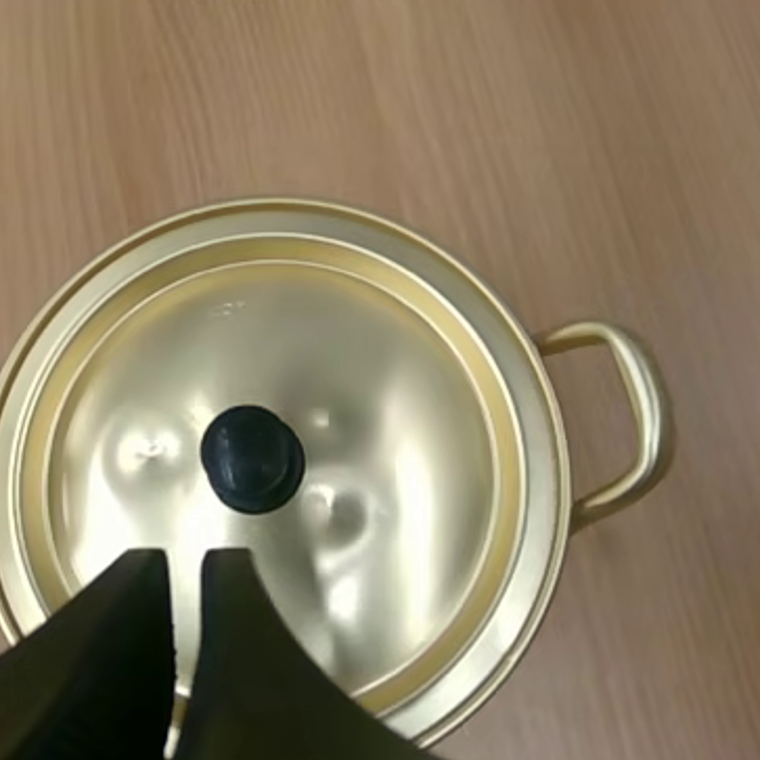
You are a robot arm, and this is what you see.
### Compute the norm of the vector from the lid near (398, 423) to the knob near (252, 459). Give it in centimetres. Return JSON.
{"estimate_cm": 5.3}

### I'm curious how wide the knob near (252, 459) is. Give it in centimetres. Return JSON.
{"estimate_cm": 3.0}

### What depth would a depth sensor at the camera report for the lid near (398, 423)? Give it in centimetres. Return JSON.
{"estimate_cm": 24.2}

